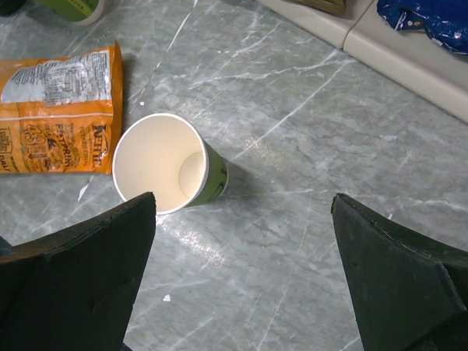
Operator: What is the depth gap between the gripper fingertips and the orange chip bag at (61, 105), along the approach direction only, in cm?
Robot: 22 centimeters
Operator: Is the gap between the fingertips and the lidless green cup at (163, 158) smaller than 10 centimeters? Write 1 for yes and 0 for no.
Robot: 0
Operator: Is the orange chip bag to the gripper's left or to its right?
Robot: left
